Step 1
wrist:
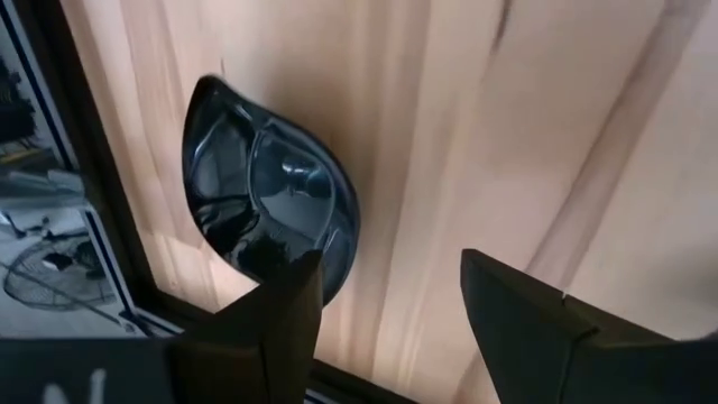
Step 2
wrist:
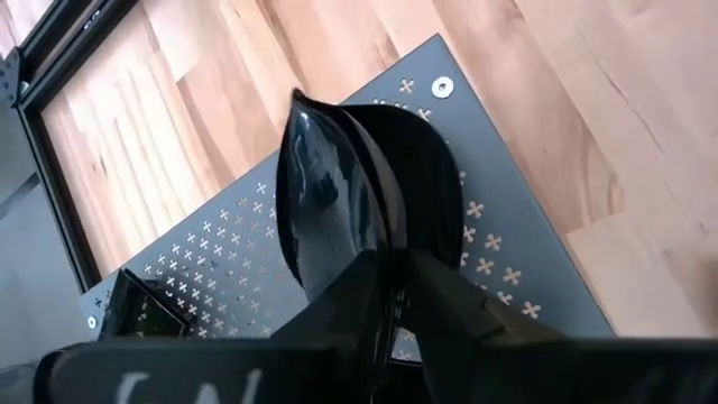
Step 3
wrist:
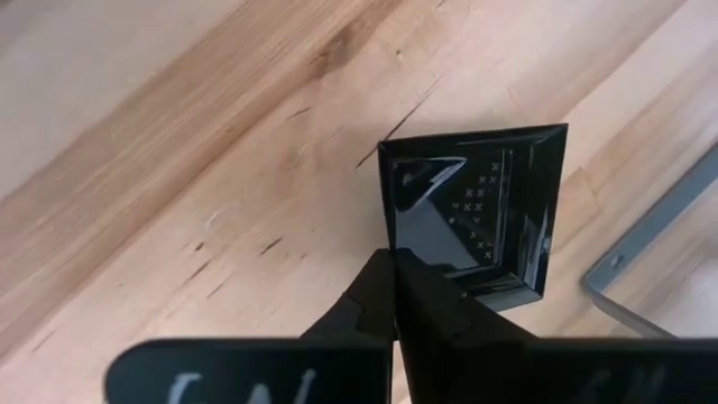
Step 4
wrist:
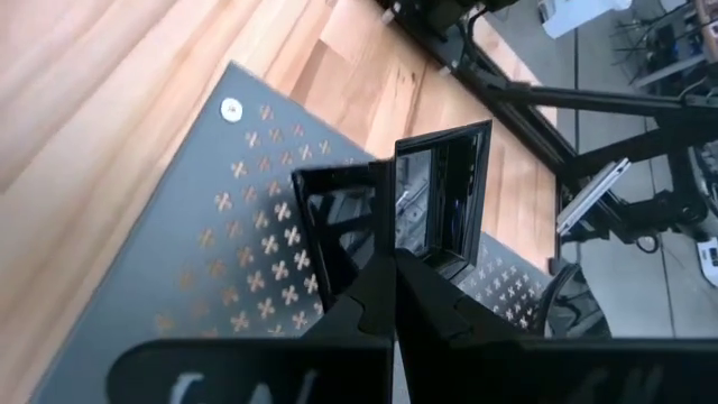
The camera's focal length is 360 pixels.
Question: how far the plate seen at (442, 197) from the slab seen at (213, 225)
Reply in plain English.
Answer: The distance is about 86mm.

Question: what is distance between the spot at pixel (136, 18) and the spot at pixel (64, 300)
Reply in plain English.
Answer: Around 209mm, point to point.

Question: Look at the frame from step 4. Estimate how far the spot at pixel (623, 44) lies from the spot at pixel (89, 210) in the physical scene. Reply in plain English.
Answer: 5888mm or so.

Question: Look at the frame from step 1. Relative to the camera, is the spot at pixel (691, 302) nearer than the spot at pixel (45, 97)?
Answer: Yes

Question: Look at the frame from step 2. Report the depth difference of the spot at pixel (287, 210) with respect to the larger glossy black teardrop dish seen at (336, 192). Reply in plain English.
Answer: By about 25mm.

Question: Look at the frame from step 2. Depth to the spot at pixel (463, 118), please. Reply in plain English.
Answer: It's about 162mm away.

